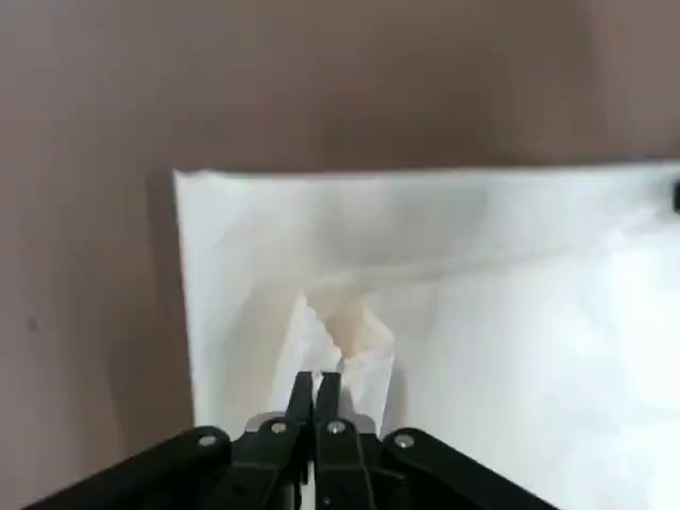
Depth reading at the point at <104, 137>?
about 19.5 cm

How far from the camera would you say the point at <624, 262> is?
about 24.7 cm

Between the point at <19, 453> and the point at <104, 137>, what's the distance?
about 15.1 cm

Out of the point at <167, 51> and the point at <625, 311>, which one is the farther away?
the point at <625, 311>

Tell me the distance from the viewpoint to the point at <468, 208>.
about 23.0 cm

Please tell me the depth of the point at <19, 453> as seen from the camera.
about 18.8 cm

